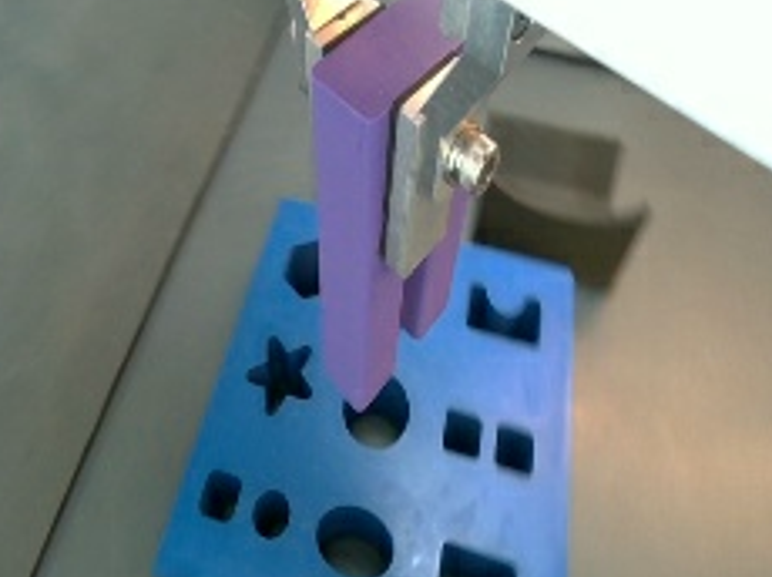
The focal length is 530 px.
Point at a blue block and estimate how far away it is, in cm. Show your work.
Pixel: (417, 538)
Edges: (217, 390), (568, 507)
Apparent size = √((568 − 217)² + (507 − 390)²) = 370 px
Real size ≈ 22.4 cm
Depth = focal length × real size ÷ apparent size = 530 × 22.4 ÷ 370 = 32.1 cm
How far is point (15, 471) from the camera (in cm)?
34.0
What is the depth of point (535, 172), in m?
0.474
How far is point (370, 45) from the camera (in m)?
0.126
